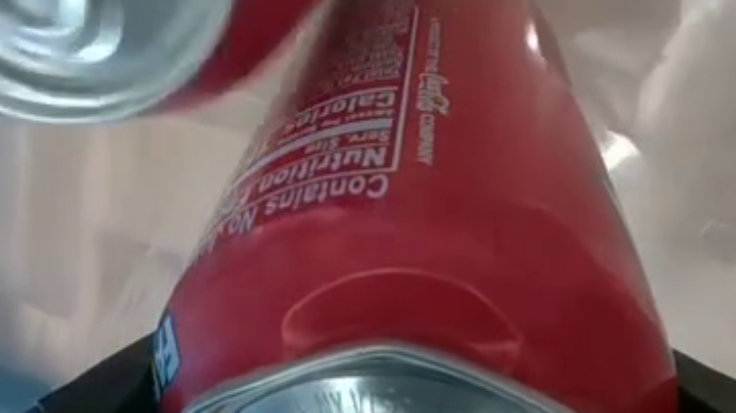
Question: For this image, determine the depth of point column 160, row 387.
A) 18.5 cm
B) 28.3 cm
C) 7.9 cm
D) 12.1 cm
Answer: C

Question: Which is further off, point column 718, row 13 or point column 499, row 397?
A) point column 718, row 13
B) point column 499, row 397
Answer: A

Question: What's the distance from my viewpoint to point column 348, row 272?
A) 4.0 cm
B) 11.1 cm
C) 6.6 cm
Answer: C

Question: Which one's further back, point column 373, row 121 or point column 690, row 113?
A) point column 373, row 121
B) point column 690, row 113
Answer: B

Question: Along the viewing direction, how far away is point column 585, row 240?
A) 5.4 cm
B) 7.5 cm
C) 10.5 cm
Answer: B

